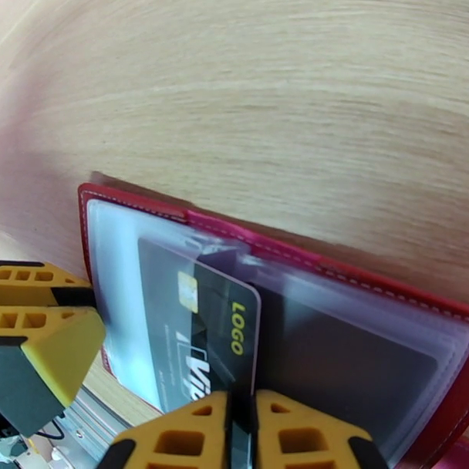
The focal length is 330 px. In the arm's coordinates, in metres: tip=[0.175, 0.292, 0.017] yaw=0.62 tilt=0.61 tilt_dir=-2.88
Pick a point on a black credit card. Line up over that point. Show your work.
Black credit card: pixel (204, 331)
Where the gripper would land: (246, 403)
Gap right in the image: about -0.017 m
Gap up in the image: about 0.019 m
Image right, in the arm's axes = (cos(yaw), sin(yaw)) = (cos(0.62), sin(0.62)) = (0.814, 0.581)
Image up, in the arm's axes = (-sin(yaw), cos(yaw)) = (-0.581, 0.814)
Move = gap right * image right + gap up * image up = -0.017 * (0.814, 0.581) + 0.019 * (-0.581, 0.814) = (-0.025, 0.006) m
New position = tip + move = (0.175, 0.292) + (-0.025, 0.006) = (0.150, 0.298) m
Distance to move = sqrt((-0.025)^2 + 0.006^2) = 0.026 m
Lined up before the move (within 0.02 m)? 0.026 >= 0.02, so no
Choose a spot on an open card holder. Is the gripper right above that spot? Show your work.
Open card holder: pixel (382, 286)
Where the gripper would land: (246, 403)
Gap right in the image: about 0.031 m
Gap up in the image: about 0.043 m
Image right, in the arm's axes = (cos(yaw), sin(yaw)) = (cos(0.62), sin(0.62)) = (0.814, 0.581)
Image up, in the arm's axes = (-sin(yaw), cos(yaw)) = (-0.581, 0.814)
Move = gap right * image right + gap up * image up = 0.031 * (0.814, 0.581) + 0.043 * (-0.581, 0.814) = (0.000, 0.053) m
New position = tip + move = (0.175, 0.292) + (0.000, 0.053) = (0.175, 0.345) m
Distance to move = sqrt(0.000^2 + 0.053^2) = 0.053 m
Lined up (within 0.02 m)? 0.053 >= 0.02, so no
